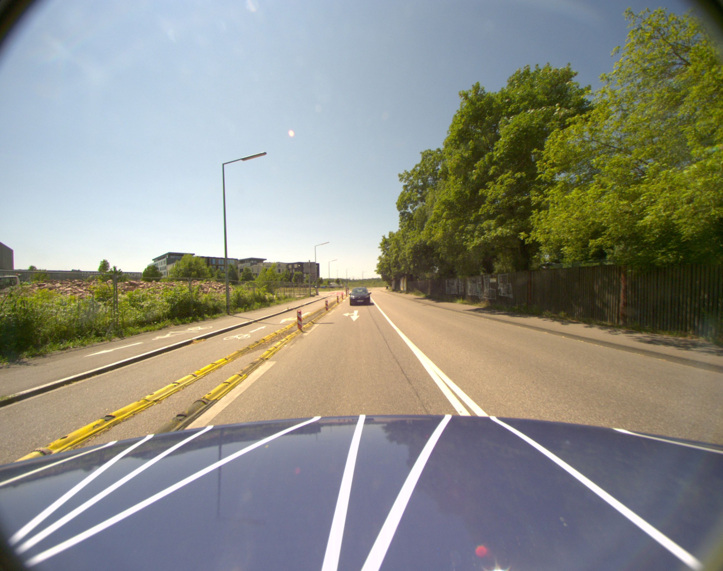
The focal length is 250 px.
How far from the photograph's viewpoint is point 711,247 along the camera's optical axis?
6.32m

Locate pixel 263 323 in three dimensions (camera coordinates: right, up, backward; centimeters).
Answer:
(-492, -172, -1254)

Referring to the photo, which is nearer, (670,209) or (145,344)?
(670,209)

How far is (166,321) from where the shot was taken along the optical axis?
10369 millimetres

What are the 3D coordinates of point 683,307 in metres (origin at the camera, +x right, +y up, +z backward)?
(8.60, -0.52, -6.80)

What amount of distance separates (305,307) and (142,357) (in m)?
15.0

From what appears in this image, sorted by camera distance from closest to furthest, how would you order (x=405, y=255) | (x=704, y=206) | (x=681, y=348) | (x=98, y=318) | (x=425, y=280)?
(x=704, y=206) → (x=681, y=348) → (x=98, y=318) → (x=405, y=255) → (x=425, y=280)

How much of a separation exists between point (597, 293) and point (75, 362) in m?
15.5

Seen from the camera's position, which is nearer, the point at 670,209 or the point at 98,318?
the point at 670,209

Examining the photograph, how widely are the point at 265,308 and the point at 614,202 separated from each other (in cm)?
1868

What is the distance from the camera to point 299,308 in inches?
805

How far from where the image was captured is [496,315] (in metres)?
12.6

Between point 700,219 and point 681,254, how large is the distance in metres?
2.45

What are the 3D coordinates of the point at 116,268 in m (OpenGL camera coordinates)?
(-49.44, 4.07, -51.00)

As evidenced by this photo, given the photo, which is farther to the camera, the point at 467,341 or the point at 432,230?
the point at 432,230

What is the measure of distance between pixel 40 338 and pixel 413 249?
66.4 feet

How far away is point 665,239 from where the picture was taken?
22.6 ft

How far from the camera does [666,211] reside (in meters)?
5.62

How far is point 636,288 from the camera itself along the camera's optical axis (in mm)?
7909

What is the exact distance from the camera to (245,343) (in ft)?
26.1

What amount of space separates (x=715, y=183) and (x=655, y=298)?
3947mm

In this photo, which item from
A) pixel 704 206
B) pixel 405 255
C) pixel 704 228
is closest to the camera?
pixel 704 206

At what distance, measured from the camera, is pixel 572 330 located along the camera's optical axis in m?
8.52
